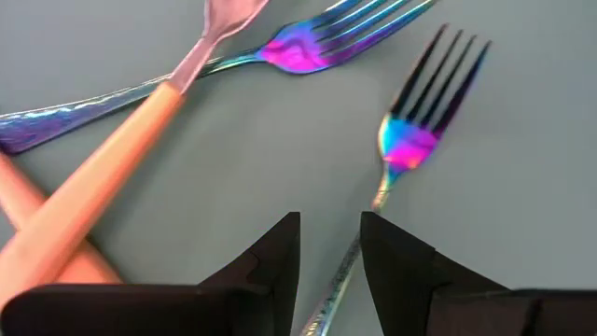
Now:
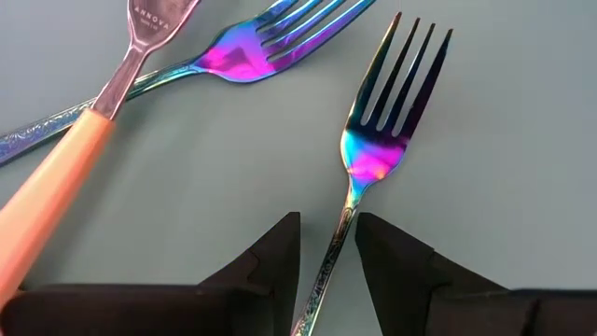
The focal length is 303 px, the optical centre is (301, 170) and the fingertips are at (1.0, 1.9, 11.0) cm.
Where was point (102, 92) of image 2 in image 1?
[178, 68]
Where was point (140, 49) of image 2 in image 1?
[214, 34]
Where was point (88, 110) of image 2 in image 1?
[164, 83]
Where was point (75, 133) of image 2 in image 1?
[151, 102]
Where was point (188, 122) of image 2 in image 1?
[245, 104]
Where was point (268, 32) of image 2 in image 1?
[323, 31]
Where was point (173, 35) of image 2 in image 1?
[244, 26]
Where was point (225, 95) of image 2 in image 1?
[280, 84]
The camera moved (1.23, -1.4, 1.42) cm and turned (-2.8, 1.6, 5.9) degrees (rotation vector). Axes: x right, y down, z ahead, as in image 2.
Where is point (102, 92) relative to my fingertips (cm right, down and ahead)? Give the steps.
In image 1: (178, 68)
Lens distortion: small
With the camera's turn undone = (178, 68) rotated by (2.8, -1.6, -5.9) degrees = (155, 64)
Parallax in x = 155 - 102 = 53 px
Pixels from centre = 155 - 301 = -146 px
Depth = (focal length · move right - pixels from centre · move ahead) / parallax = (303 · 1.23 - (-146) · 1.42) / 53 = (372.69 - (-207.32)) / 53 = 580.01 / 53 = 10.9 cm
Right of the camera = (x - centre x) · depth / focal length = (102 - 301) · 10.9 / 303 = -7.2 cm
Down from the camera = (y - centre y) · depth / focal length = (92 - 170) · 10.9 / 303 = -2.8 cm
From the fingertips = (right, down, depth) - fingertips = (-7.2, -2.8, 10.9) - (1.0, 1.9, 11.0) = (-8.2, -4.7, -0.1) cm
Would the fingertips close on that exact spot? no
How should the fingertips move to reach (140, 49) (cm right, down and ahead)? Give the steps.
In image 1: (214, 34)
Lens distortion: small
With the camera's turn undone = (214, 34) rotated by (2.8, -1.6, -5.9) degrees = (188, 25)
Parallax in x = 188 - 140 = 48 px
Pixels from centre = 188 - 301 = -113 px
Depth = (focal length · move right - pixels from centre · move ahead) / parallax = (303 · 1.23 - (-113) · 1.42) / 48 = (372.69 - (-160.46)) / 48 = 533.15 / 48 = 11.1 cm
Right of the camera = (x - centre x) · depth / focal length = (140 - 301) · 11.1 / 303 = -5.9 cm
Down from the camera = (y - centre y) · depth / focal length = (49 - 170) · 11.1 / 303 = -4.4 cm
From the fingertips = (right, down, depth) - fingertips = (-5.9, -4.4, 11.1) - (1.0, 1.9, 11.0) = (-6.9, -6.3, 0.1) cm
Would the fingertips close on that exact spot? no
